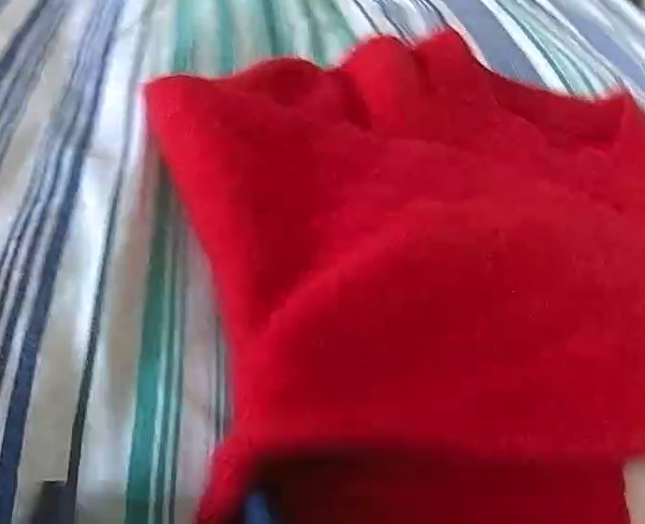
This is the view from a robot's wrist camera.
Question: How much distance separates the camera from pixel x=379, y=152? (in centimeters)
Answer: 20.4 centimeters

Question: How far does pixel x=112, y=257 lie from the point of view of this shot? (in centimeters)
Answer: 14.8 centimeters

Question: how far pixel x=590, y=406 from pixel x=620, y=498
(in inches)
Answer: 1.1 inches

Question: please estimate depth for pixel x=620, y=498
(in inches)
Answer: 5.6 inches

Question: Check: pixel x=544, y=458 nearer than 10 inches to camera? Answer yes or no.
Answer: yes

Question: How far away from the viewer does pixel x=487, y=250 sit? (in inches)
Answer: 6.3 inches

